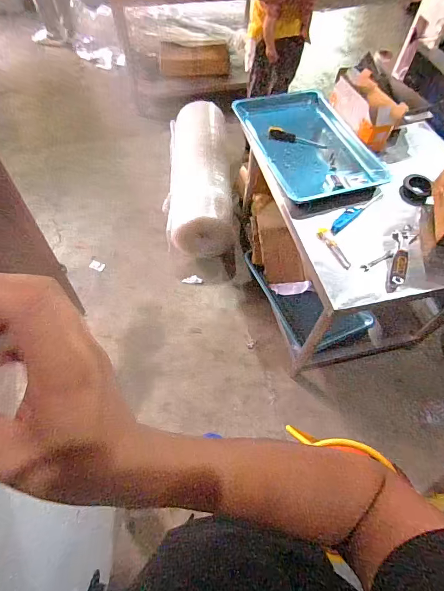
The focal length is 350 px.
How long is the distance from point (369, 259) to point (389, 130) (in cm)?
55.0

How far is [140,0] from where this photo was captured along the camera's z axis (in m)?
2.21

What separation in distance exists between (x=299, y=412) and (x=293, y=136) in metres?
1.10

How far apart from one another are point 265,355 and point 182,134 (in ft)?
4.61

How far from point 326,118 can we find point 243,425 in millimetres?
1285

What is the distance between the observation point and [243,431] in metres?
1.44

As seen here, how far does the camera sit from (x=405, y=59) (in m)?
1.90

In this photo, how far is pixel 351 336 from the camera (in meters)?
1.56

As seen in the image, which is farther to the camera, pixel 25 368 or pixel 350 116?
pixel 350 116

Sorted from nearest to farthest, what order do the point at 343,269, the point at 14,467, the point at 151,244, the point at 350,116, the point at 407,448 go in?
the point at 14,467
the point at 343,269
the point at 350,116
the point at 407,448
the point at 151,244

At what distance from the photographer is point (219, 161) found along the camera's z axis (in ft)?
6.31

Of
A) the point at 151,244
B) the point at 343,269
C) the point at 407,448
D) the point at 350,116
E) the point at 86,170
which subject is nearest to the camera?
the point at 343,269

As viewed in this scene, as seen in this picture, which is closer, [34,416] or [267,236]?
[34,416]

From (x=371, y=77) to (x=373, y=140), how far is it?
0.26 m

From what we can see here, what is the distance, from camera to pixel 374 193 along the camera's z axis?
1.16 meters

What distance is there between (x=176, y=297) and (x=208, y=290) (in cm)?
16.9

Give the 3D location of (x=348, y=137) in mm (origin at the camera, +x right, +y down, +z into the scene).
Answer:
(474, -595, 1310)

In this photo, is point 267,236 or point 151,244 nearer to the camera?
point 267,236

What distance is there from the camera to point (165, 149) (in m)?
2.40

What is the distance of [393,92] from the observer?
1365 mm

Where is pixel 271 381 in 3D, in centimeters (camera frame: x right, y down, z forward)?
(21.5, 37.6, 152.3)

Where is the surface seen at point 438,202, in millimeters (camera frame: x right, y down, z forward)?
(686, -295, 1105)

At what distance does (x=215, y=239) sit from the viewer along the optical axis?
1772 millimetres
